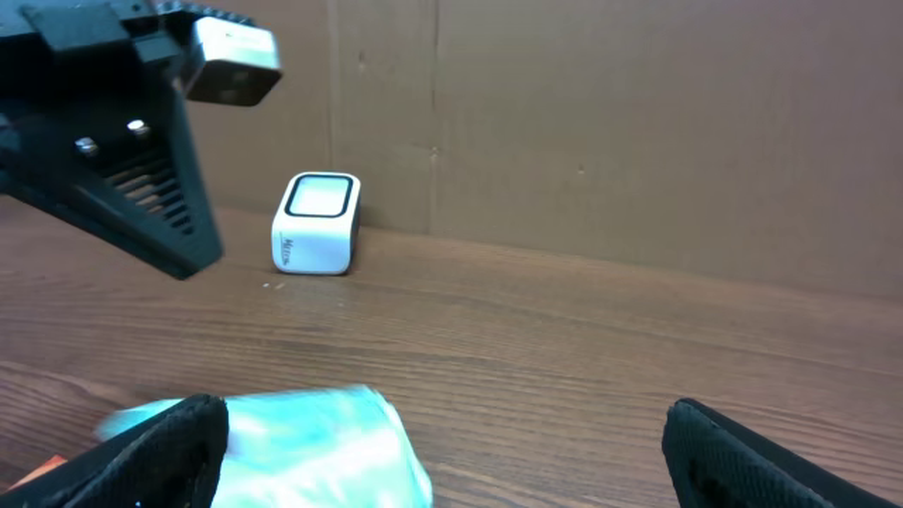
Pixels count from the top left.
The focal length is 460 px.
[request] For the teal packet at 318,452, what's the left/right correction for the gripper (cm)? Reply in plain English.
[reply] Roughly 8.4 cm to the left for the teal packet at 318,452.
[request] Is the teal packet at 318,452 still farther away than 19 cm along the line the tool tip is pointing?
[reply] no
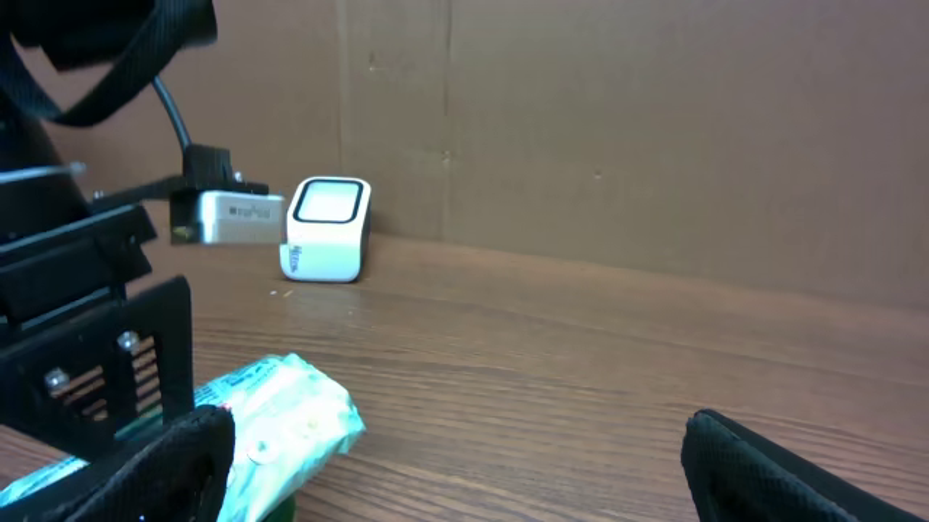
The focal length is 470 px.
[request] For the teal packet at 295,412, what's the left/right correction for the gripper (cm)? Reply in plain English.
[reply] Roughly 7.2 cm to the left for the teal packet at 295,412.
[request] Is the teal packet at 295,412 still farther away than 5 cm along the line the tool tip is pointing?
[reply] yes
